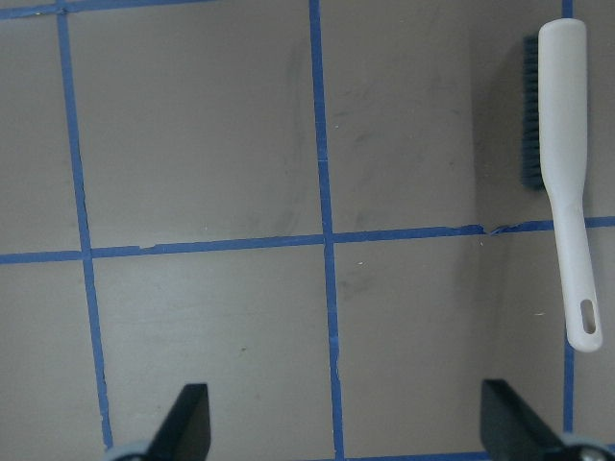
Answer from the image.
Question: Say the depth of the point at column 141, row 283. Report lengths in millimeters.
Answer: 455mm.

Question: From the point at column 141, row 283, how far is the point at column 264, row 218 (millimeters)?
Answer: 144mm.

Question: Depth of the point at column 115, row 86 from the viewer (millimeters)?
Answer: 433mm.

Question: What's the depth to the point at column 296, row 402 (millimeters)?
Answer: 466mm.

